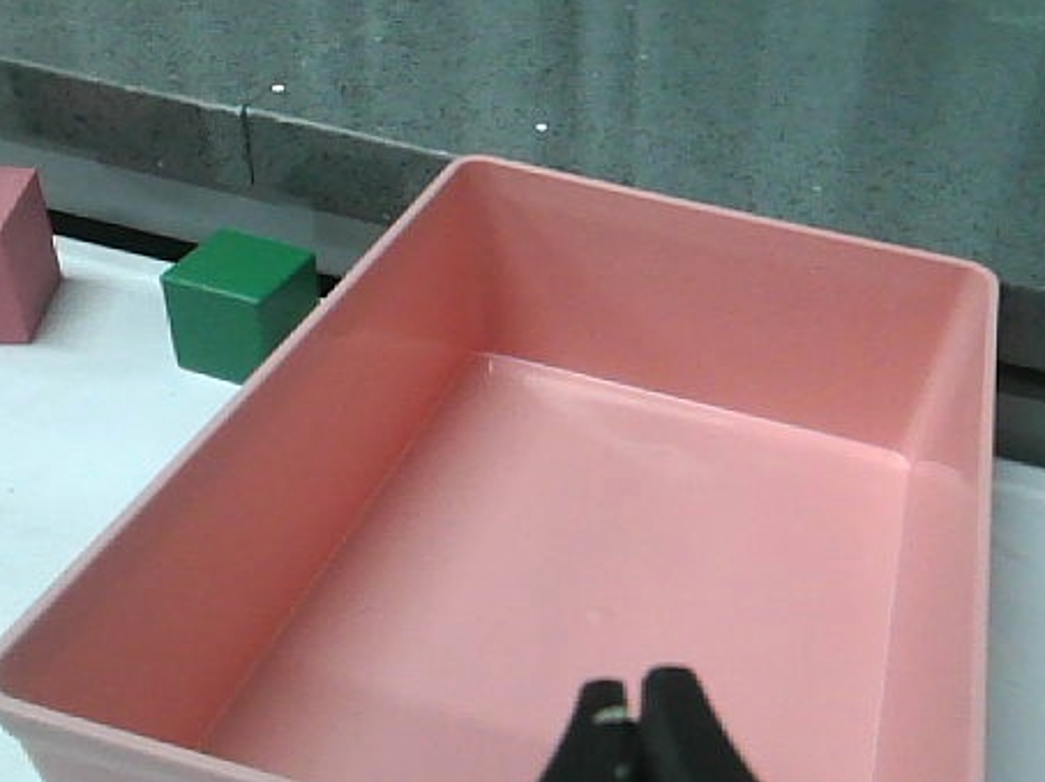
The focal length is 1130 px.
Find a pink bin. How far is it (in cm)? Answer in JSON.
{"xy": [598, 430], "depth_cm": 52.4}
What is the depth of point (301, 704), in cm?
39.1
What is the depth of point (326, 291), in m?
0.574
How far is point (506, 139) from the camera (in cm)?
54.3
